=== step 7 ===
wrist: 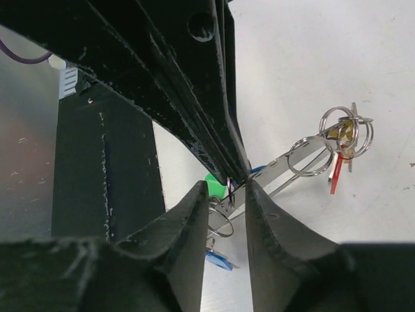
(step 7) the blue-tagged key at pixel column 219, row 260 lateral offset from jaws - left by 0.3 inches
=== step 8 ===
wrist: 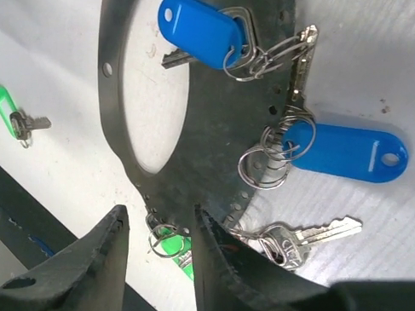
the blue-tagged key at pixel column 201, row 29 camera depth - 6.4 inches
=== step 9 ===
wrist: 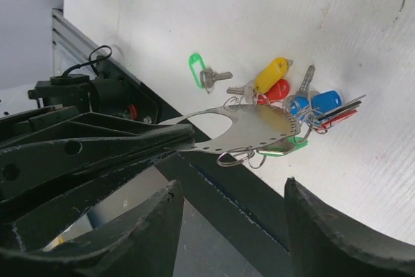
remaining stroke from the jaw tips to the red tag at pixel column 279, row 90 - 7.4 inches
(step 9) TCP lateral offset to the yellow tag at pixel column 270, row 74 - right by 1.5 inches
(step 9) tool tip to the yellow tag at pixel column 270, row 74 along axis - 7.6 inches
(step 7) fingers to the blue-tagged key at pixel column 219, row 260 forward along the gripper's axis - 0.4 inches
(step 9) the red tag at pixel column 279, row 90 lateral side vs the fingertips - right
